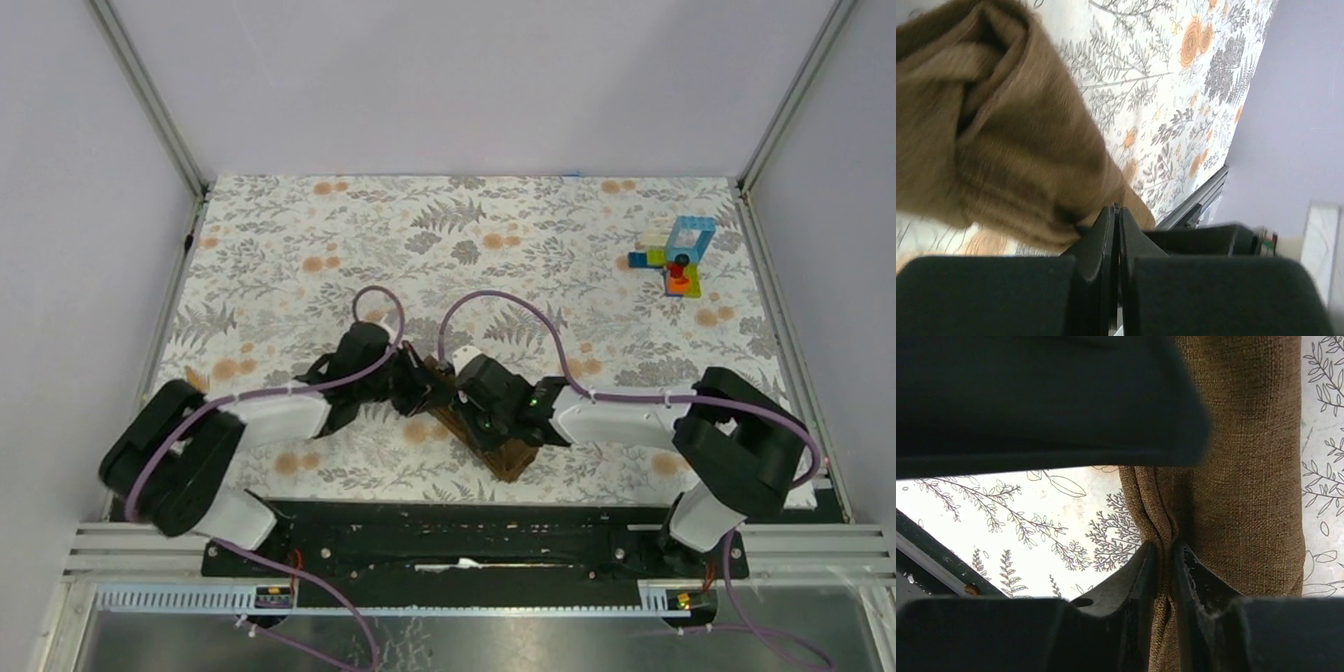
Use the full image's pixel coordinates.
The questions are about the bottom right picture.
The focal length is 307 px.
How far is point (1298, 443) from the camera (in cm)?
12.0
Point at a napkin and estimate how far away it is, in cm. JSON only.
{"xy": [1245, 442], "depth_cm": 11.6}
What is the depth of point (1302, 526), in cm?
13.3
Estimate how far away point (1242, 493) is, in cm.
12.3
